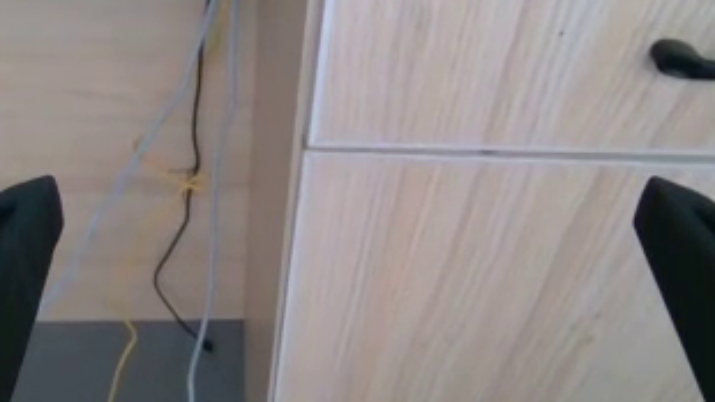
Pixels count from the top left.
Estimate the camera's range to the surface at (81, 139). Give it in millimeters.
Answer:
Looks like 939mm.
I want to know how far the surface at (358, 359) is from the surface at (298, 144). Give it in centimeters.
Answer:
I'd say 21.0cm.
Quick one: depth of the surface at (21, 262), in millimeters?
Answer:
Somewhere near 108mm.
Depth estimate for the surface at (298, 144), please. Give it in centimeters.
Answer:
Looks like 37.9cm.
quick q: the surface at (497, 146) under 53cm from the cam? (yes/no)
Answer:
Yes
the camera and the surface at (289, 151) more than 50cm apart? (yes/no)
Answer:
No
